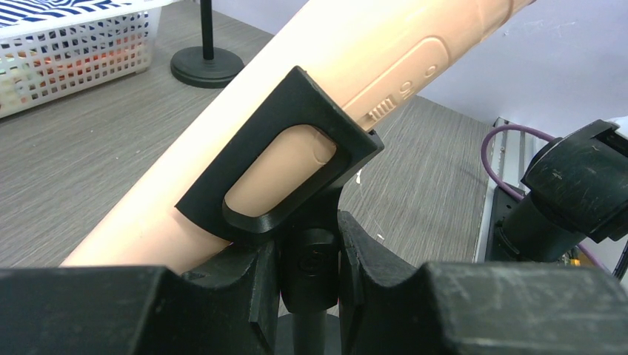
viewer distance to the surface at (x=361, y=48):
68 mm
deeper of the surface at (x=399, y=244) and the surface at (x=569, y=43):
the surface at (x=569, y=43)
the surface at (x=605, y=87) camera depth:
489 mm
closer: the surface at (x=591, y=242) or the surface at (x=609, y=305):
the surface at (x=609, y=305)
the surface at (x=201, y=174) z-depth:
76 mm
